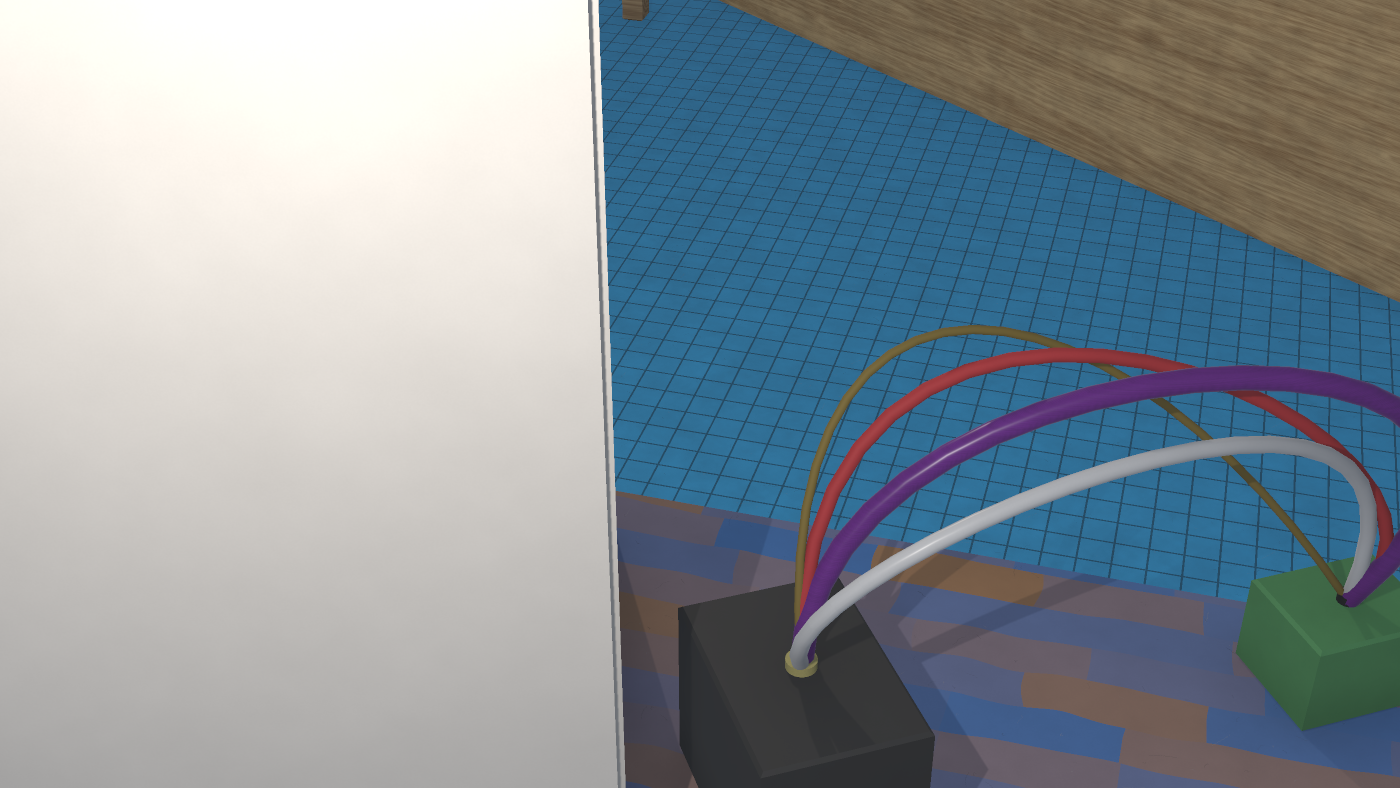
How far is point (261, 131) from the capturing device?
0.616m

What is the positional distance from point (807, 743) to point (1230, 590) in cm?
174.7

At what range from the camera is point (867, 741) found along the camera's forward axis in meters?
0.861

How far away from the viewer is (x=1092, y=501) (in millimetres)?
2636

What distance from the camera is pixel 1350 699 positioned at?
1.007m

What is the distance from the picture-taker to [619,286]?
10.332 ft

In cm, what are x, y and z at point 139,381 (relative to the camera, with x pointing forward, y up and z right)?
(66.9, 0.5, -20.7)

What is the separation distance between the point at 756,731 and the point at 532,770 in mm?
124

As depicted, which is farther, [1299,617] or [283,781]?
[1299,617]

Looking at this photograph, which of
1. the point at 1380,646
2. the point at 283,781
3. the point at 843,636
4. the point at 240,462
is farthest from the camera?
the point at 1380,646

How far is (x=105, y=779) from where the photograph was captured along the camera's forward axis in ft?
2.559

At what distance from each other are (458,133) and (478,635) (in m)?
0.228

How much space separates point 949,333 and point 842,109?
114.94 inches

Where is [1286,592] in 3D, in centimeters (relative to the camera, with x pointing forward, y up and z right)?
(101.9, -11.2, 33.0)

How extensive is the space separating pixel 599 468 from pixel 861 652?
261mm

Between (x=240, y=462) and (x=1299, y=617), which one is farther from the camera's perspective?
(x=1299, y=617)

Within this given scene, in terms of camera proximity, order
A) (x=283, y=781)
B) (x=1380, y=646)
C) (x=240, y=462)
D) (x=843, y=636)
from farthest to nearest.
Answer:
(x=1380, y=646) > (x=843, y=636) > (x=283, y=781) > (x=240, y=462)

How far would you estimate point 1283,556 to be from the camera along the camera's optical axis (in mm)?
2530

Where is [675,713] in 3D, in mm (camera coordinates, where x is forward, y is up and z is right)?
(1024, -181, -14)

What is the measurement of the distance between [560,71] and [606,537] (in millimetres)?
201

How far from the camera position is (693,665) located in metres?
0.934

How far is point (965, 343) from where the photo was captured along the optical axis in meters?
2.993

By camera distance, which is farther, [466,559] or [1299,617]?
[1299,617]
